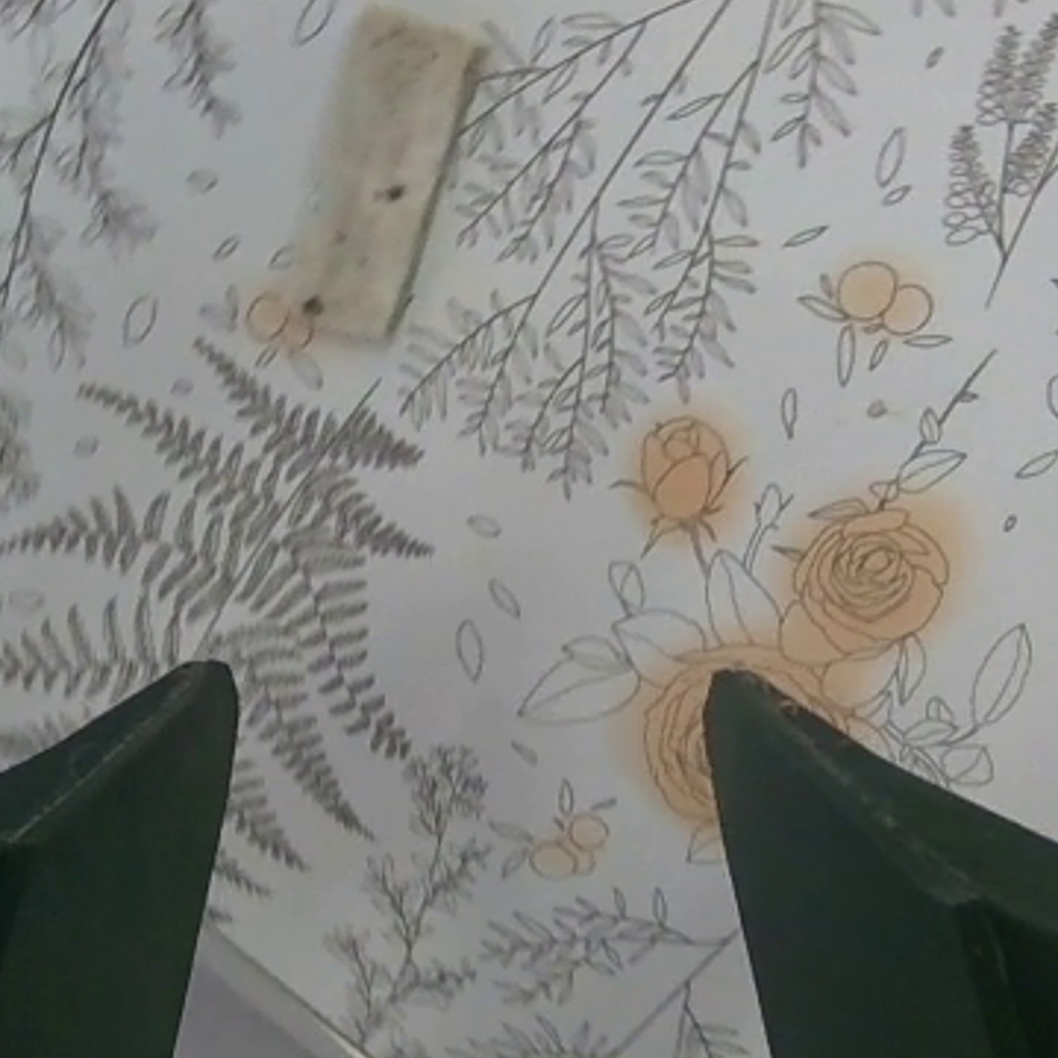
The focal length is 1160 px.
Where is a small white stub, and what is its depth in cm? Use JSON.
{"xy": [407, 72], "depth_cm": 20.3}
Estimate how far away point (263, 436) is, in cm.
22.9
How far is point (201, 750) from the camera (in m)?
0.13
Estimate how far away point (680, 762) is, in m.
0.23
